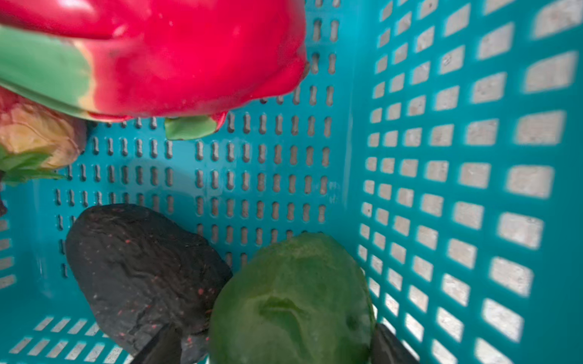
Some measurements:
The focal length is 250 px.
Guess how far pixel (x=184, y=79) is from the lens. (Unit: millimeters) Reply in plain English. The camera is separated from pixel (x=184, y=79) by 74 millimeters.
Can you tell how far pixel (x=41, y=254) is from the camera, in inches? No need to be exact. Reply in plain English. From the viewpoint of this photo, pixel (x=41, y=254) is 6 inches away.
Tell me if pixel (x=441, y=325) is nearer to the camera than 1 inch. nope
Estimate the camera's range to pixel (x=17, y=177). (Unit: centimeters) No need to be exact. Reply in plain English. The estimated depth of pixel (x=17, y=177) from the camera is 11 centimeters.
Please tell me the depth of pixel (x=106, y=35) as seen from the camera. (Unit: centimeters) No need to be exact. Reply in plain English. Pixel (x=106, y=35) lies at roughly 6 centimeters from the camera.
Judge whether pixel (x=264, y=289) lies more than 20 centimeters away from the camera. nope
